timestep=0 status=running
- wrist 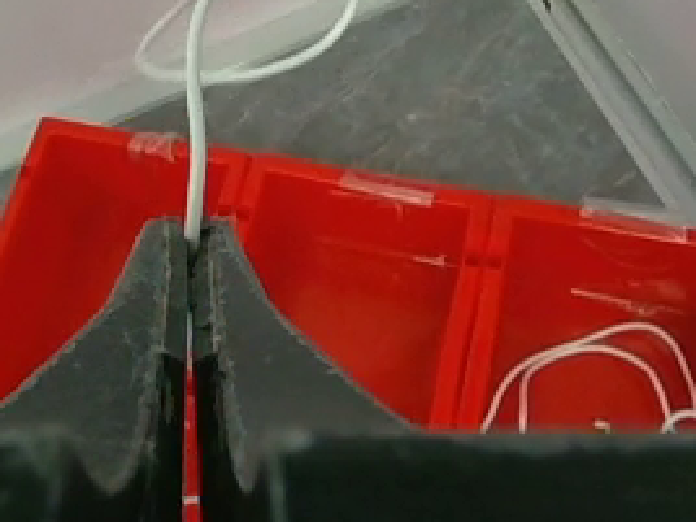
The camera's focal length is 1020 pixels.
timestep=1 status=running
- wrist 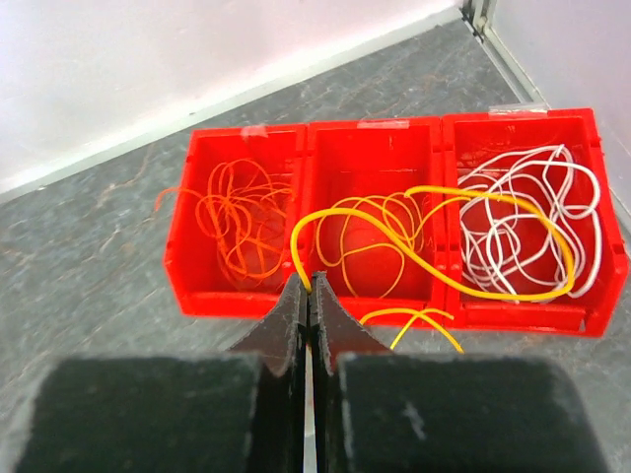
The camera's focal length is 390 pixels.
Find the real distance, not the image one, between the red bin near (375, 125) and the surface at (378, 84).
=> Roughly 147 mm in a straight line.
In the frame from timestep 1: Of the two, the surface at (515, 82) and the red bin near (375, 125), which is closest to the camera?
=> The closer one is the red bin near (375, 125).
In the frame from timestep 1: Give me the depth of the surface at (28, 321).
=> Depth: 440 mm.
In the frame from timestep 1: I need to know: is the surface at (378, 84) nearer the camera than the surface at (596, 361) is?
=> no
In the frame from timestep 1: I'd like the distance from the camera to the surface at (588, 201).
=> Maybe 294 mm.
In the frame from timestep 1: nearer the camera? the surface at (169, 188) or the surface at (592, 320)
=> The surface at (592, 320) is nearer.
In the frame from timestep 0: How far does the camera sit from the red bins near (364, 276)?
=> About 564 mm from the camera.
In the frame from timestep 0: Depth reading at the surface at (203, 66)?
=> Estimated at 633 mm.
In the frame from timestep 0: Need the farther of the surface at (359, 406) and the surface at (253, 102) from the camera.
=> The surface at (253, 102) sits farther back.
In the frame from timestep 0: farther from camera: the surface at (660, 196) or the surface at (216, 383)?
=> The surface at (660, 196) is further.
